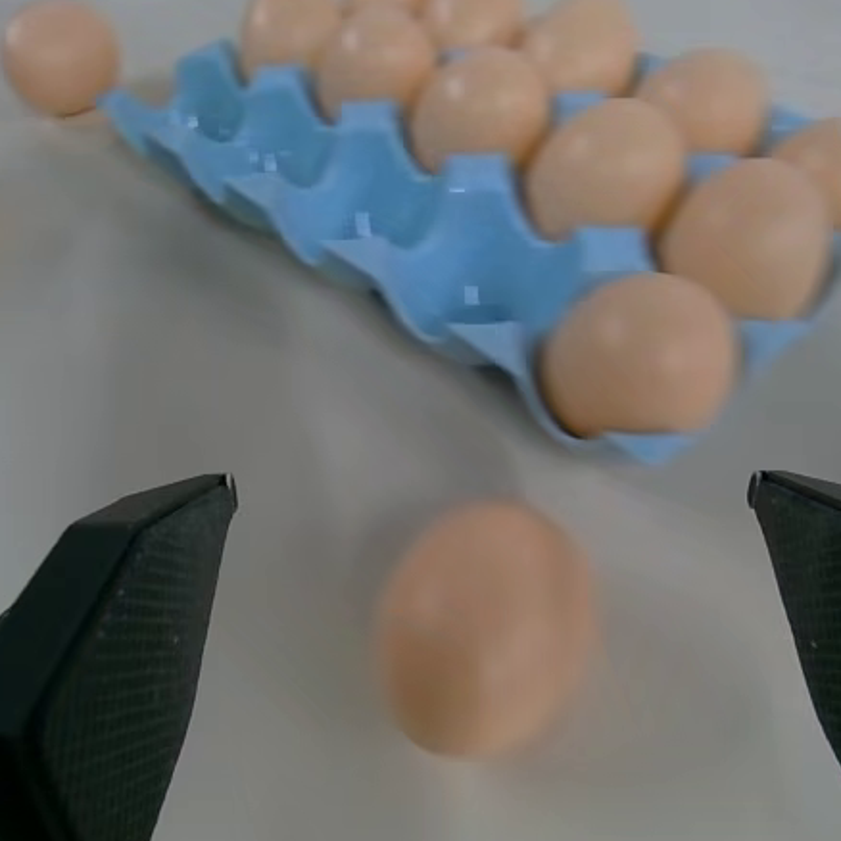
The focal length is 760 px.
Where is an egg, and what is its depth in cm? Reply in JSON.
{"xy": [484, 619], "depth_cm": 12.9}
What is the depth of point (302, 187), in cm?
25.0
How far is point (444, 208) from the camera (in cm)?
21.7
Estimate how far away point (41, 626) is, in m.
0.062
